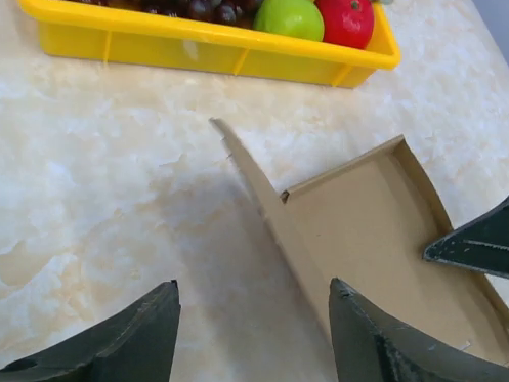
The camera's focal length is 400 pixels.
**For the part of the yellow tray located at 75,29 to be deleted by the crop, which half of the frame should be trimmed off, right or left?**
left

**If the yellow tray located at 75,29 were pushed to the right in the image, would it end up nearer the photo's centre?**
yes

